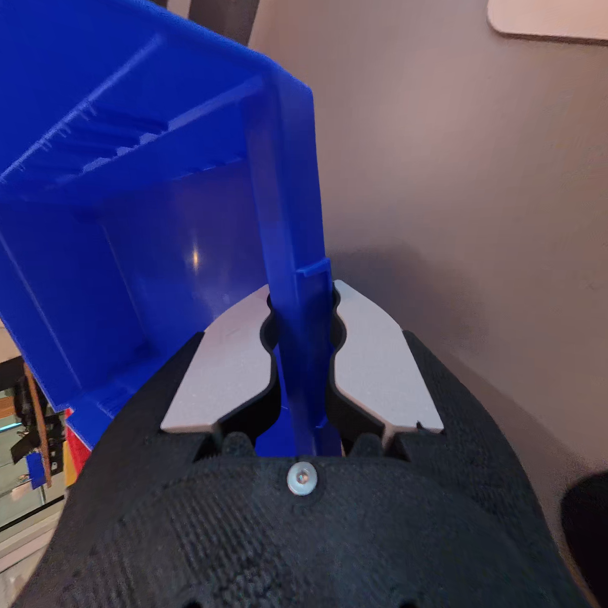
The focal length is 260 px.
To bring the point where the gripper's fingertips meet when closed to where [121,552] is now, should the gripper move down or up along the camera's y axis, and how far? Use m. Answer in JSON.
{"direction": "down", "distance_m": 0.049}

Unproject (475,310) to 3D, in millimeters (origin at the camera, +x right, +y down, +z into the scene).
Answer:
(112, 4, 167)

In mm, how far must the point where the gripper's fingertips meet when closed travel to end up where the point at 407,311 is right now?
95

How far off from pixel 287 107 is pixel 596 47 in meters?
0.160

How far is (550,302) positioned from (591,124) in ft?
0.294

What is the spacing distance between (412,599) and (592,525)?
184 millimetres

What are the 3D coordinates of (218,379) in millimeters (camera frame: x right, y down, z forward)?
(-25, 22, 75)

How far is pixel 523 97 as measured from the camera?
0.139 m

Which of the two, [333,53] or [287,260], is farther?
[333,53]

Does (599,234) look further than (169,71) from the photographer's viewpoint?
Yes

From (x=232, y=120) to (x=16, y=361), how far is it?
4650 mm

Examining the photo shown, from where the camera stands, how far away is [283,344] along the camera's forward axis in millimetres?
115

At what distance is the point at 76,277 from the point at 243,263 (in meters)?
0.202

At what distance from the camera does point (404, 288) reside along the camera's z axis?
0.635 ft

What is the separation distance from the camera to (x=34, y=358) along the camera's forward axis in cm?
23.5

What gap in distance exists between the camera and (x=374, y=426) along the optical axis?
2.54 inches

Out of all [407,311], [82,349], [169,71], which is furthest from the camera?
[82,349]

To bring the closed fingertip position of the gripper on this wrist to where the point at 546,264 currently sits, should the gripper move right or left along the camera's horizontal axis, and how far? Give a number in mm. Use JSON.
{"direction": "right", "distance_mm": 135}

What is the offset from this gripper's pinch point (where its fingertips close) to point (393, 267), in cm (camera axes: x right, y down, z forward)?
(6.9, -1.9, 5.2)

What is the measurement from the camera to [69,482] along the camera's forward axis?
2.142ft

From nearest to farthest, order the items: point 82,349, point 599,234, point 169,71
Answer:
point 169,71 → point 599,234 → point 82,349

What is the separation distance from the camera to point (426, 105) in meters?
0.169

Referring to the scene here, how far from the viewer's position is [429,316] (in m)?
0.185

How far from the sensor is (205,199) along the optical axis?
16.7cm

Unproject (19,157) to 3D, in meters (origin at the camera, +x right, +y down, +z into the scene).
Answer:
(-0.163, -0.084, 0.146)

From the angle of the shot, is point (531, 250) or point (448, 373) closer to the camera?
point (448, 373)

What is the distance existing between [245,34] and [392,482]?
1.254 feet
